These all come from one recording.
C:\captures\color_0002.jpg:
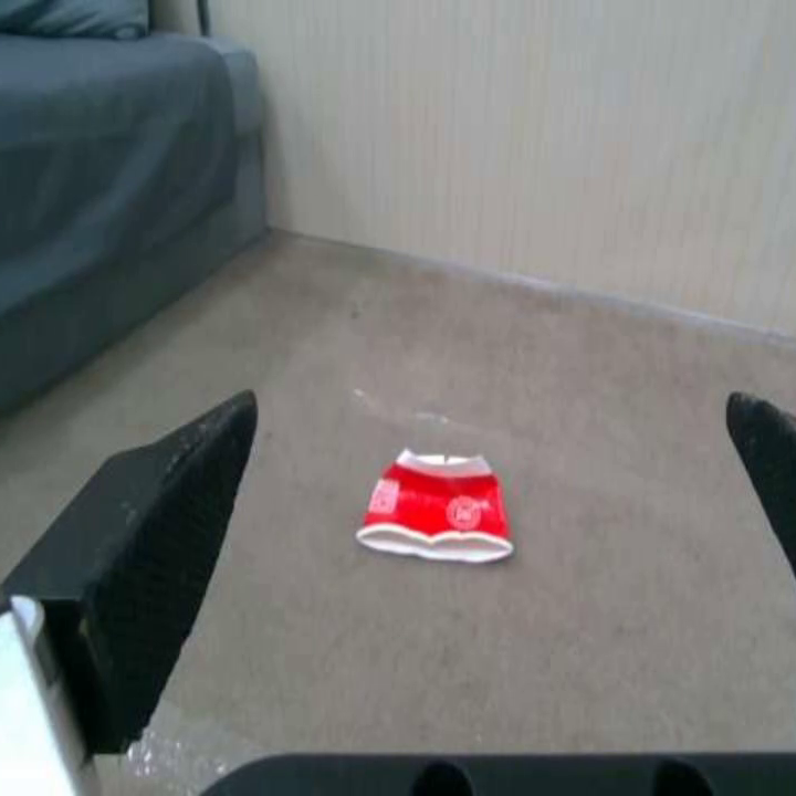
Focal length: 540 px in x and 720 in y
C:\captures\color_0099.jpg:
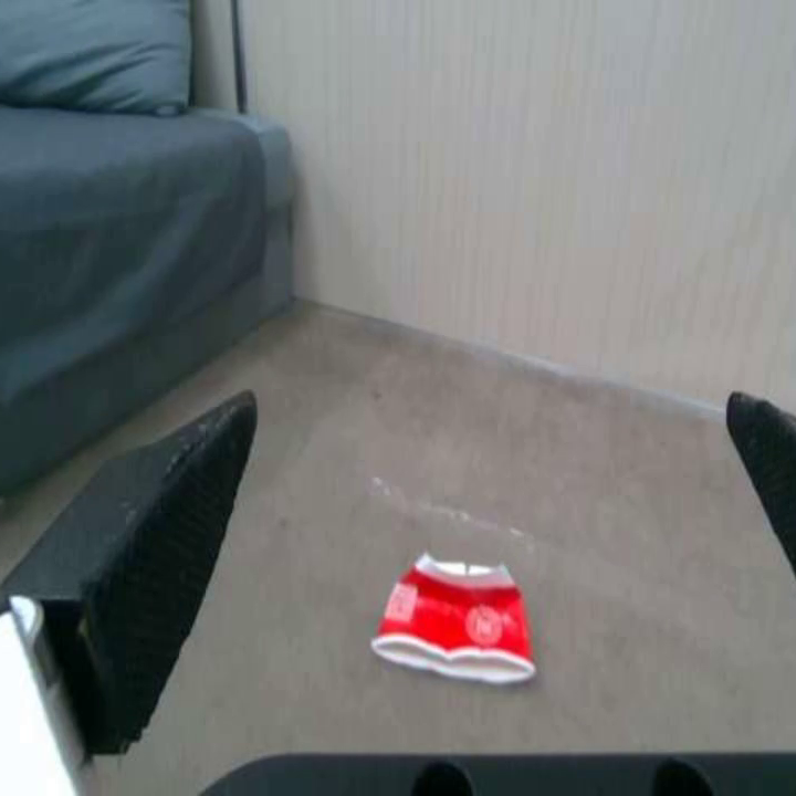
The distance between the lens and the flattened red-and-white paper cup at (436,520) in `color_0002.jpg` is 0.603 metres.
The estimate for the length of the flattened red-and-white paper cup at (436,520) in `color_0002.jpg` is 0.155 metres.
